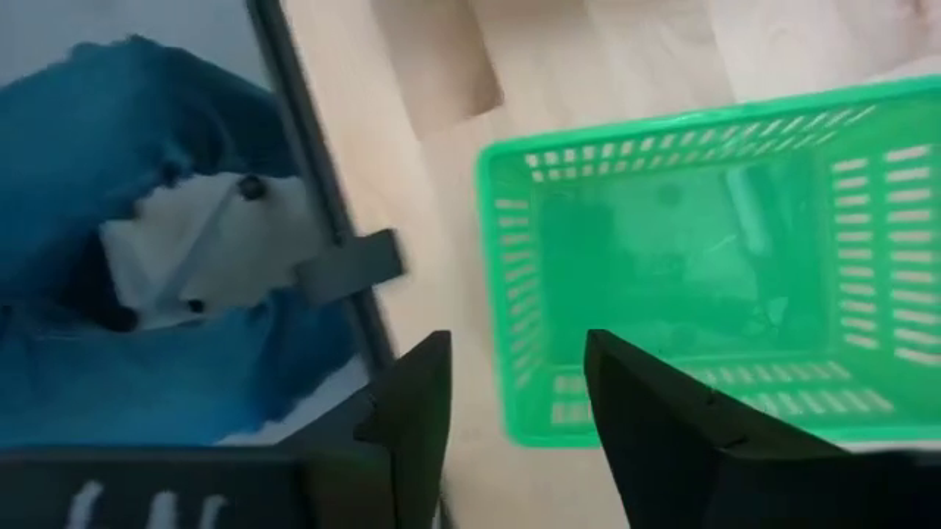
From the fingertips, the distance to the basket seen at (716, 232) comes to 5.8 inches.
